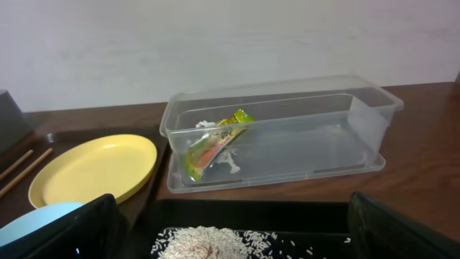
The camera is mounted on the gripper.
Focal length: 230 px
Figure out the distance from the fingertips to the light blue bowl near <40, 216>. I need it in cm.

27.6 centimetres

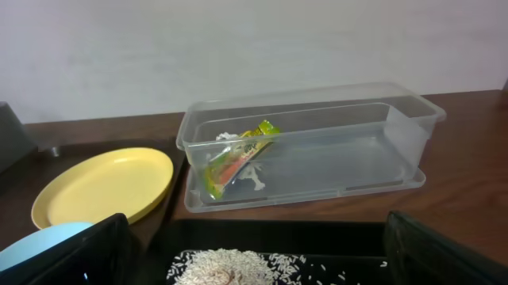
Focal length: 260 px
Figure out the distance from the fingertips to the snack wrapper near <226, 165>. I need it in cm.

24.1 centimetres

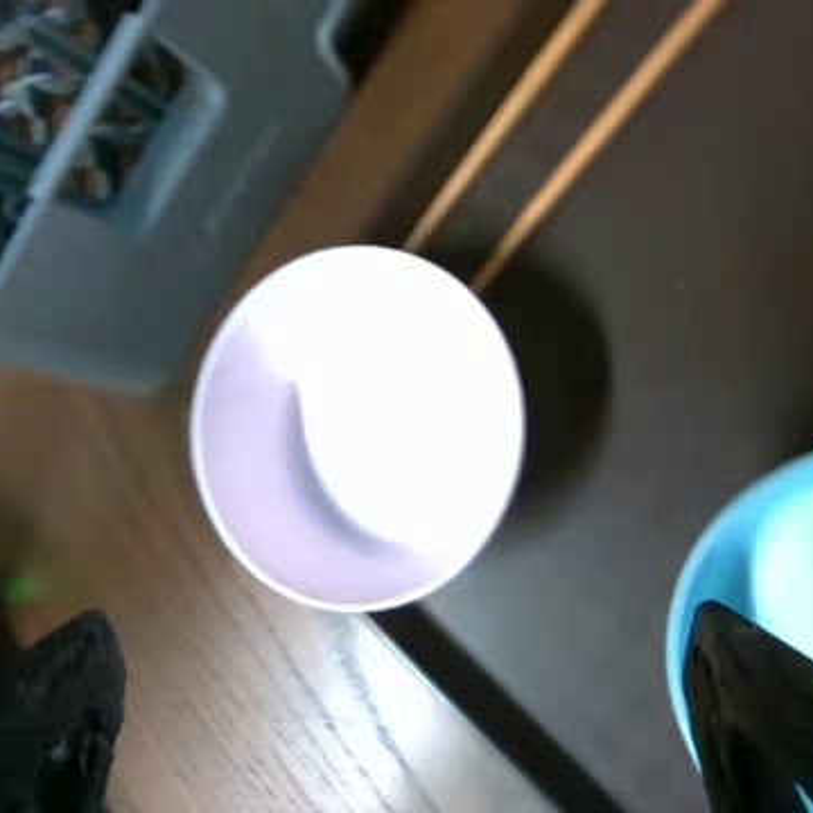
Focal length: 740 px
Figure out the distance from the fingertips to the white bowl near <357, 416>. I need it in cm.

19.6 centimetres

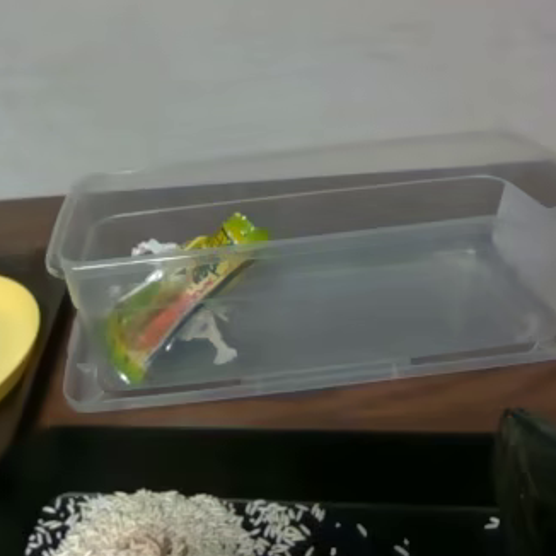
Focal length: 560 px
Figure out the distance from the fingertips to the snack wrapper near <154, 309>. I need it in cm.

24.1 centimetres

